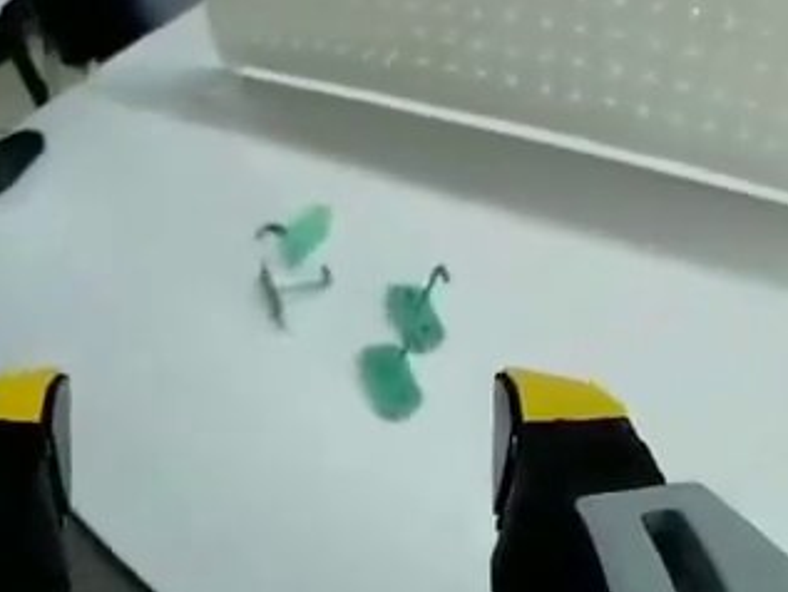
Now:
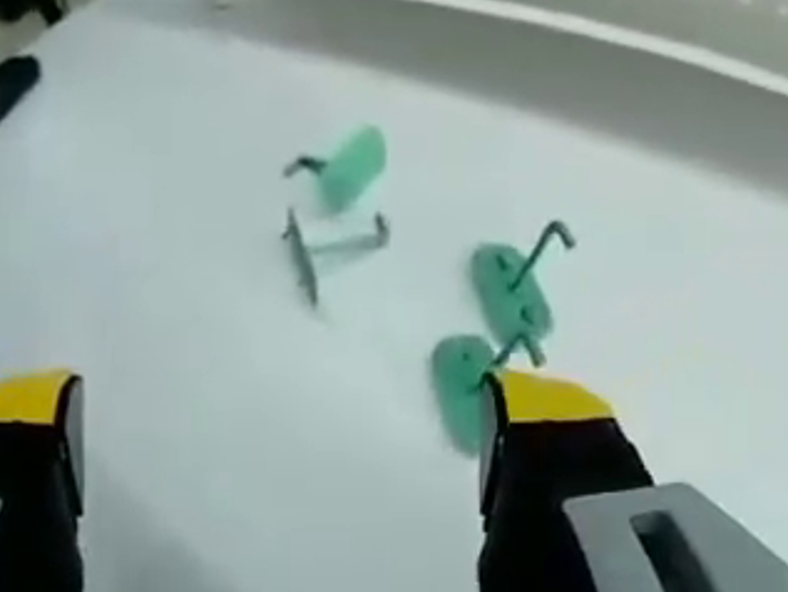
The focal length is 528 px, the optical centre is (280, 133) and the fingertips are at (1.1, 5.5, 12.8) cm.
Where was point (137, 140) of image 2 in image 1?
[137, 209]
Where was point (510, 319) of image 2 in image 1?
[414, 333]
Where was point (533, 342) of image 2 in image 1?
[425, 347]
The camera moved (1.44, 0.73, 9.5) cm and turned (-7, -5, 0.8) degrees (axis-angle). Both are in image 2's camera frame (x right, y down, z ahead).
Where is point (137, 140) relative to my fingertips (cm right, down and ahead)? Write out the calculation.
Match in image 1: (137, 209)
Lens distortion: small
Without the rotation = (137, 209) rotated by (7, 5, -0.8) degrees = (187, 145)
Parallax in x = 187 - 137 = 50 px
Pixels from centre = 187 - 280 = -93 px
Depth = (focal length * move right - pixels from centre * move ahead) / parallax = (528 * 1.44 - (-93) * 9.5) / 50 = (760.32 - (-883.5)) / 50 = 1643.82 / 50 = 32.9 cm
Right of the camera ≈ -9.1 cm
Down from the camera ≈ 0.5 cm
Offset = (right, down, depth) - fingertips = (-9.1, 0.5, 32.9) - (1.1, 5.5, 12.8) = (-10.2, -5.0, 20.1) cm
Would closing now pinch that exact spot? no
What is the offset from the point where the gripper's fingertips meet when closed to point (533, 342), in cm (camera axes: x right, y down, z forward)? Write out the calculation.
Match in image 1: (425, 347)
Lens distortion: noticeable, but triangulation still works here
Without the rotation = (425, 347) rotated by (7, 5, -0.8) degrees = (471, 278)
Parallax in y = 278 - 342 = -64 px
Pixels from centre = 278 - 133 = 145 px
Depth = (focal length * move down - pixels from centre * move ahead) / parallax = (528 * 0.73 - 145 * 9.5) / (-64) = (385.44 - 1377.5) / (-64) = -992.06 / (-64) = 15.5 cm
Right of the camera ≈ 8.6 cm
Down from the camera ≈ 7.1 cm
Offset = (right, down, depth) - fingertips = (8.6, 7.1, 15.5) - (1.1, 5.5, 12.8) = (7.5, 1.6, 2.7) cm
Would closing now pinch that exact spot? no
